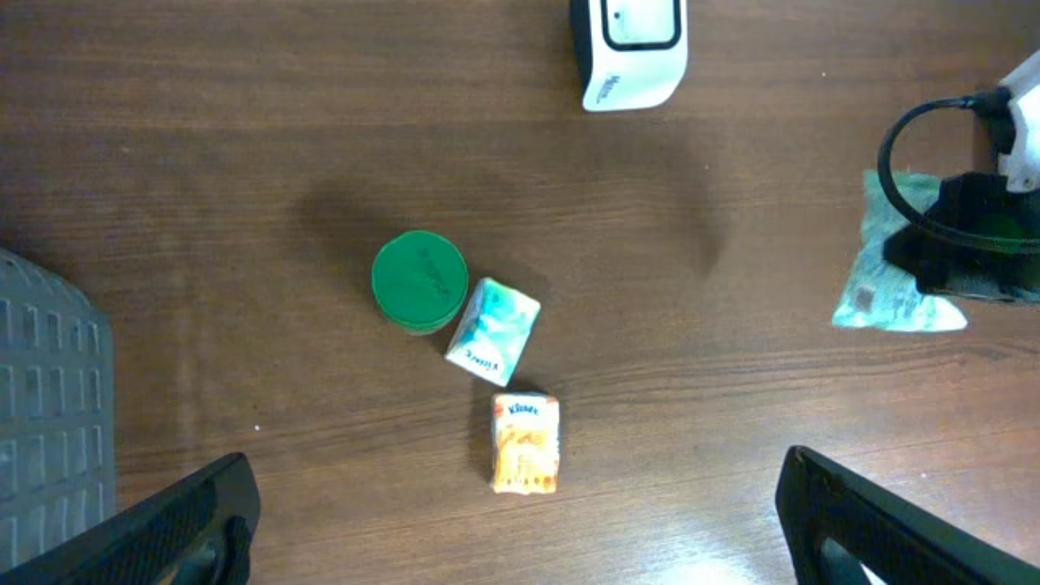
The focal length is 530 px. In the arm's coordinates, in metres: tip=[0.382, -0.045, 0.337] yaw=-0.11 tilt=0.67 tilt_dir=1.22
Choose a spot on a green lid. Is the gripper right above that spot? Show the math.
Green lid: pixel (420, 277)
Spot straight below the gripper: (439, 414)
Offset right in the image ≈ -0.019 m
Offset up in the image ≈ 0.094 m
Image right, in the arm's axes = (cos(yaw), sin(yaw)) = (cos(-0.11), sin(-0.11)) = (0.994, -0.110)
Image up, in the arm's axes = (-sin(yaw), cos(yaw)) = (0.110, 0.994)
Move = offset right × image right + offset up × image up = -0.019 × (0.994, -0.110) + 0.094 × (0.110, 0.994) = (-0.009, 0.096) m
Target = tip + move = (0.382, -0.045) + (-0.009, 0.096) = (0.373, 0.051) m
Length of the move = √((-0.009)² + 0.096²) = 0.096 m
Lined up (within 0.02 m)? 0.096 ≥ 0.02, so no
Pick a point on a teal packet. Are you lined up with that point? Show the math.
Teal packet: pixel (485, 348)
Spot straight below the gripper: (439, 414)
Offset right in the image ≈ 0.033 m
Offset up in the image ≈ 0.051 m
Image right, in the arm's axes = (cos(yaw), sin(yaw)) = (cos(-0.11), sin(-0.11)) = (0.994, -0.110)
Image up, in the arm's axes = (-sin(yaw), cos(yaw)) = (0.110, 0.994)
Move = offset right × image right + offset up × image up = 0.033 × (0.994, -0.110) + 0.051 × (0.110, 0.994) = (0.038, 0.047) m
Target = tip + move = (0.382, -0.045) + (0.038, 0.047) = (0.420, 0.002) m
Length of the move = √(0.038² + 0.047²) = 0.060 m
Lined up (within 0.02 m)? 0.060 ≥ 0.02, so no
